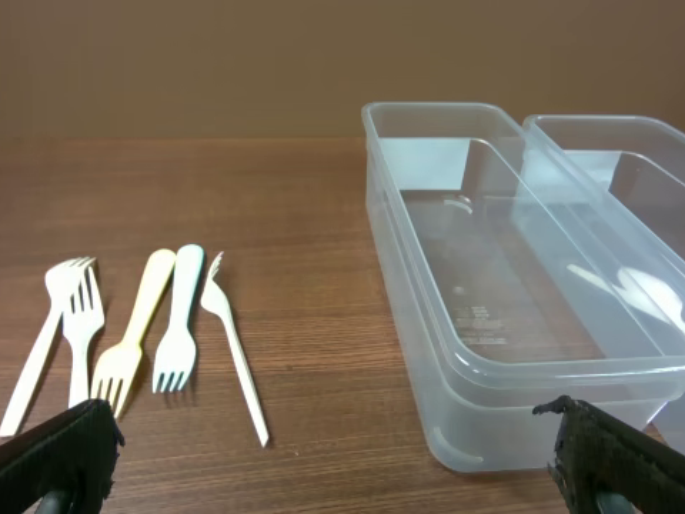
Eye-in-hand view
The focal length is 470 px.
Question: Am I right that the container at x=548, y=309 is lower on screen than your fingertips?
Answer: no

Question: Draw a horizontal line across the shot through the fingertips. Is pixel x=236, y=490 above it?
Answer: no

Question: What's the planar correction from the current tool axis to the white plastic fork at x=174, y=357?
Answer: 106 mm left; 117 mm down

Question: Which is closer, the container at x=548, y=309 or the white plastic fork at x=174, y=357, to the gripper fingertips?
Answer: the white plastic fork

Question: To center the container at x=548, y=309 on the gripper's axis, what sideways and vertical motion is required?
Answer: 162 mm right; 121 mm down

